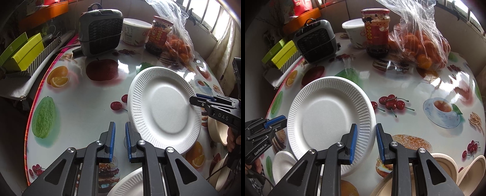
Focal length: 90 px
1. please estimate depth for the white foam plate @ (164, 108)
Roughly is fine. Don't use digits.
fifteen centimetres
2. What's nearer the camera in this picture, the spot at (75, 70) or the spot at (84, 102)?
the spot at (84, 102)
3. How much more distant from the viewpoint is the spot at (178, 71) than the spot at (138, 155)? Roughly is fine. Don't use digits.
eighteen centimetres
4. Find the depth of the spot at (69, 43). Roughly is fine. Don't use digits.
twenty-eight centimetres
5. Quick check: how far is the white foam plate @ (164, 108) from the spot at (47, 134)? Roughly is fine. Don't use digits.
twenty-two centimetres
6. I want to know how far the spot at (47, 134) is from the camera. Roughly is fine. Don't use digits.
thirteen centimetres
